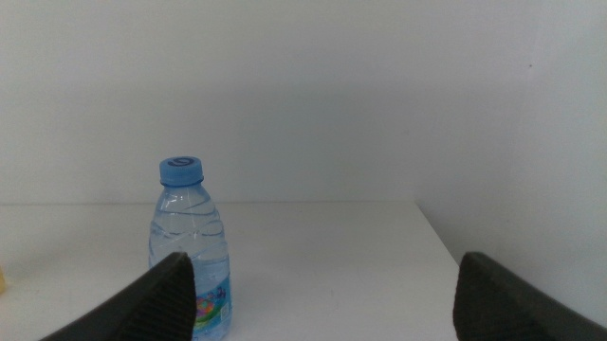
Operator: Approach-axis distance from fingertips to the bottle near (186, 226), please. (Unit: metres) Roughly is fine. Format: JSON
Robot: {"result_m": 0.19}
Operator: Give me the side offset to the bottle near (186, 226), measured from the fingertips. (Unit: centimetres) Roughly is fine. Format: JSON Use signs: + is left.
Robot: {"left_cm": 9}
